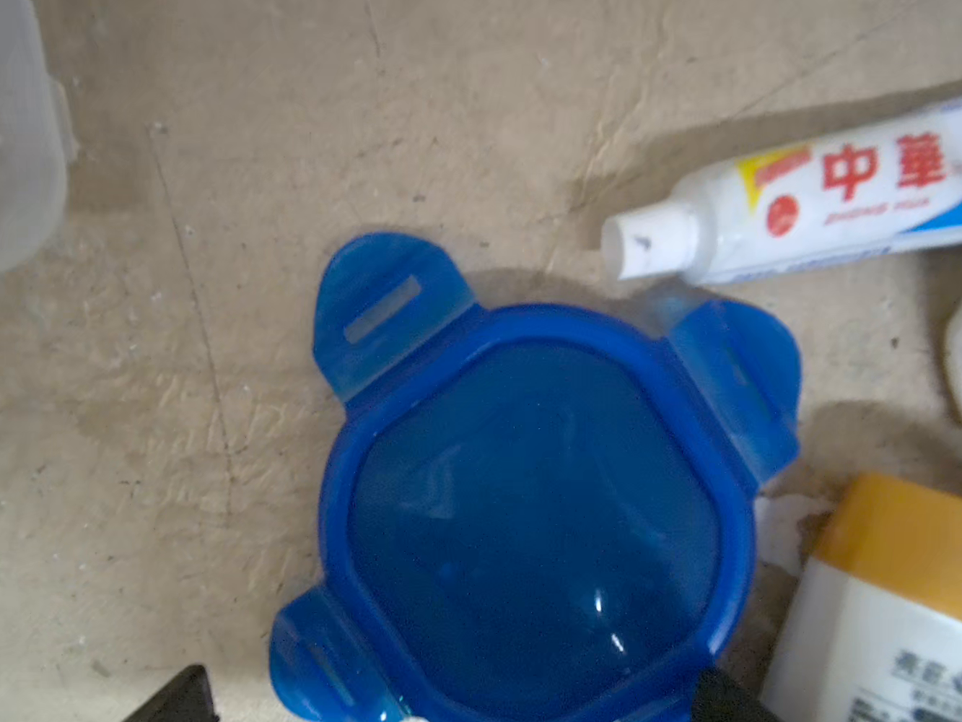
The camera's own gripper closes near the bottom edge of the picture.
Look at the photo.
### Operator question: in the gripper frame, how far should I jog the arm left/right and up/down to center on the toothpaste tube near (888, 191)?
Right by 76 millimetres / up by 84 millimetres

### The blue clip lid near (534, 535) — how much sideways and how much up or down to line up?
Right by 17 millimetres / up by 24 millimetres

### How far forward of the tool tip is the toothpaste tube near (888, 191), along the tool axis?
30 millimetres

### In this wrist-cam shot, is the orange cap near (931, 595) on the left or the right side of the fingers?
Right

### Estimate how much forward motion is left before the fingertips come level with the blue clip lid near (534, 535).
17 millimetres

